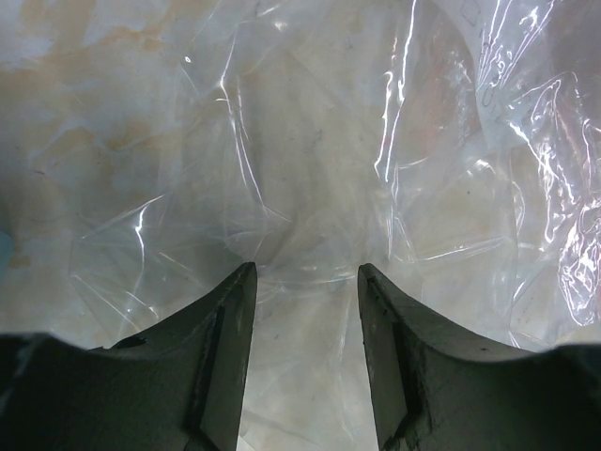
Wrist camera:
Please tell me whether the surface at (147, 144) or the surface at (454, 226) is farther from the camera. surface at (454, 226)
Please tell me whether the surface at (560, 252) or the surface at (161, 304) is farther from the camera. surface at (560, 252)
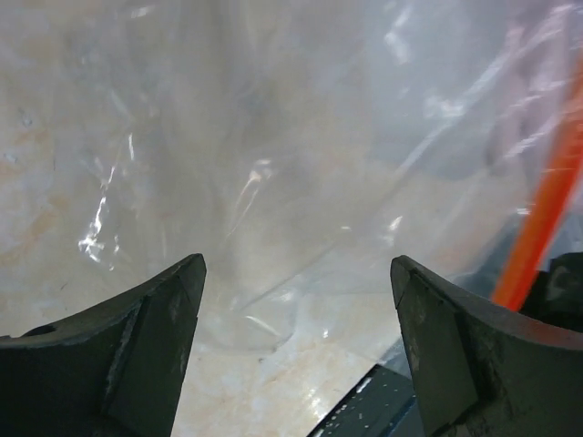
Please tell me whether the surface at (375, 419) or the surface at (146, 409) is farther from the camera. surface at (375, 419)
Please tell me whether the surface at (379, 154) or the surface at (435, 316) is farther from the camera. surface at (379, 154)
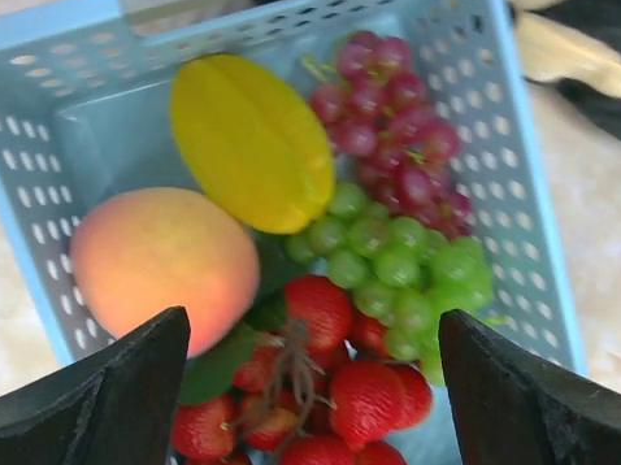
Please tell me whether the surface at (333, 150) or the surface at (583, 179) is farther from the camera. surface at (583, 179)
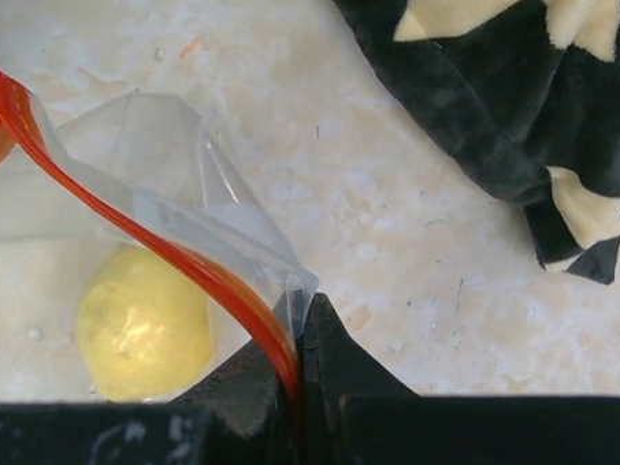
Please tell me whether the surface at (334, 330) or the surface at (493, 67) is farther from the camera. surface at (493, 67)
